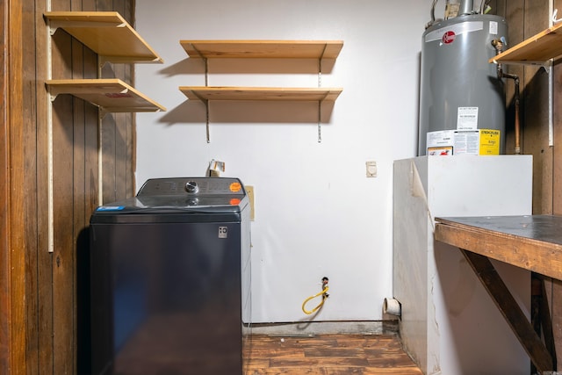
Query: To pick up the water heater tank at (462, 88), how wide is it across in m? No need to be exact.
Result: The water heater tank at (462, 88) is roughly 0.4 m across.
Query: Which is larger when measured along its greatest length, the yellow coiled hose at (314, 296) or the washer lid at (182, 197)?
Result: Judging true size, the larger of the yellow coiled hose at (314, 296) and the washer lid at (182, 197) is the washer lid.
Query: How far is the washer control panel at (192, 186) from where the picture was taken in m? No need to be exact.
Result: The depth of the washer control panel at (192, 186) is 2.1 m.
